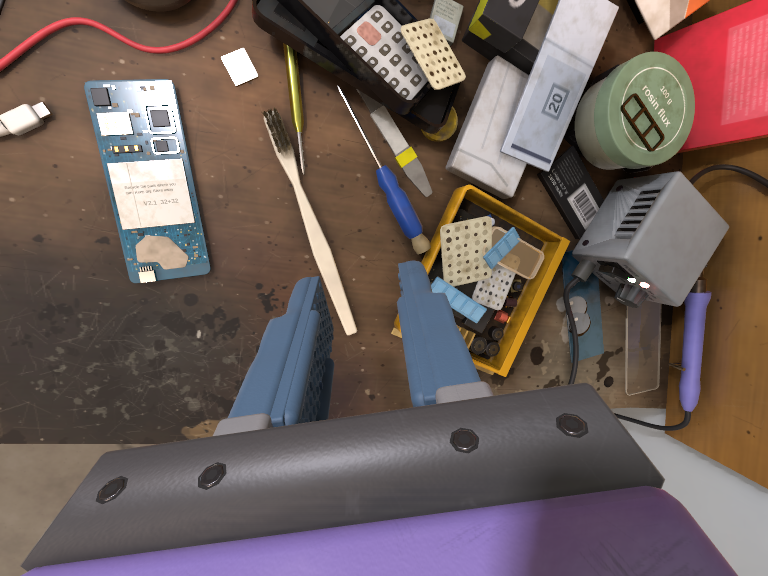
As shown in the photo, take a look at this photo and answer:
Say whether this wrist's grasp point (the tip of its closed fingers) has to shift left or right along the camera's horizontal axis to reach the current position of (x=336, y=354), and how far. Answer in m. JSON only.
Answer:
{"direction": "left", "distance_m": 0.025}

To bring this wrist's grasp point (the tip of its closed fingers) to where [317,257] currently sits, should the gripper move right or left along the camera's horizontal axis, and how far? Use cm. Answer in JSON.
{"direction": "left", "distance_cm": 3.5}

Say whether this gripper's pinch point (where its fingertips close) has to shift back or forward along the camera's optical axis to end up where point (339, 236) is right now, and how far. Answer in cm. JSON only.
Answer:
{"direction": "forward", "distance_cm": 8.1}

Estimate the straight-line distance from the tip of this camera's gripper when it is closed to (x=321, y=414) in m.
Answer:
0.057

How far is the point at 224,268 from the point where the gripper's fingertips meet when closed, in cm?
11.6

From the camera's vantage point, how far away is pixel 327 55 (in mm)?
197

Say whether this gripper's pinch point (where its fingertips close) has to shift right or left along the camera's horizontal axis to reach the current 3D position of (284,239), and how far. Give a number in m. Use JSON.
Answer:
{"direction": "left", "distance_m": 0.056}

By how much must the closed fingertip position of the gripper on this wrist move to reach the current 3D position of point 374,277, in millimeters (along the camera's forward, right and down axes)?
(91, 2, -11)

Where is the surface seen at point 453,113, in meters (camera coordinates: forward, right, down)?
(0.232, 0.046, -0.116)

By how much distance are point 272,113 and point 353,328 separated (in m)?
0.144

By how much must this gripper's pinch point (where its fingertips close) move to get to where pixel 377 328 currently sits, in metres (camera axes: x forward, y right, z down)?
(0.097, 0.004, 0.025)

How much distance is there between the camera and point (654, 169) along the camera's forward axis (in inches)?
11.17

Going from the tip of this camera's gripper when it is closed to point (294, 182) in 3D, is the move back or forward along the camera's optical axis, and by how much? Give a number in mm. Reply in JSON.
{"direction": "forward", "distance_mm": 66}

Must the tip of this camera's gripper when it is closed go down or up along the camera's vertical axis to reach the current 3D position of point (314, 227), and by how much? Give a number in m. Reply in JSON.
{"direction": "up", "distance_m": 0.043}

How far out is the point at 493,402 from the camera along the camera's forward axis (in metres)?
0.064

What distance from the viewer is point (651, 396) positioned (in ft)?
1.041

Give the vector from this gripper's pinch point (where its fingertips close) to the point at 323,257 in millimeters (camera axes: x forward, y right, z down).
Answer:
(76, -31, -24)

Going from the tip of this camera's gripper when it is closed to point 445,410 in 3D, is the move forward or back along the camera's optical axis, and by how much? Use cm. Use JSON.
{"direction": "back", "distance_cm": 8.9}
